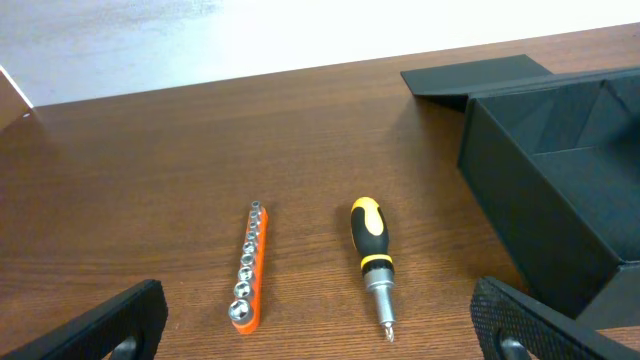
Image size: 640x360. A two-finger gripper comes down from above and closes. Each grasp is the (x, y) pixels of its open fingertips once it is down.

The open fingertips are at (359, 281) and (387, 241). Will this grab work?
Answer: No

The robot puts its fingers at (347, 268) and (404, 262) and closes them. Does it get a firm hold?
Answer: Yes

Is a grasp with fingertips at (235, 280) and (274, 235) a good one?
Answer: No

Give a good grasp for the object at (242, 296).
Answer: [[235, 263], [275, 259]]

